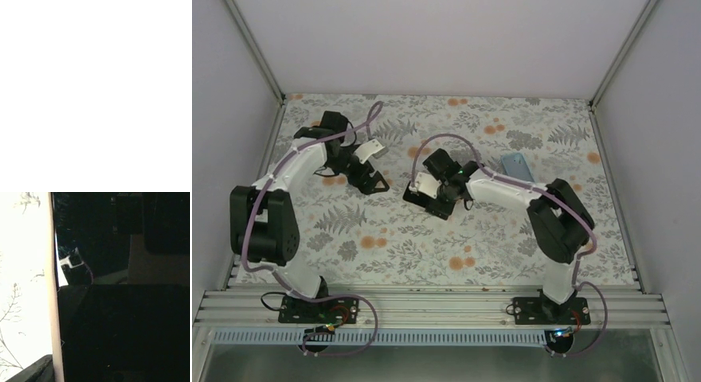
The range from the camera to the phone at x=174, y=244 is three inches.
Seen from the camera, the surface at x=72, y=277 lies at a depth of three inches.
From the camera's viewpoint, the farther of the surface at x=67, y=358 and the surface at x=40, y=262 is the surface at x=40, y=262.
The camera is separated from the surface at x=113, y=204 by three inches.
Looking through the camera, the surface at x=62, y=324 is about three inches away.
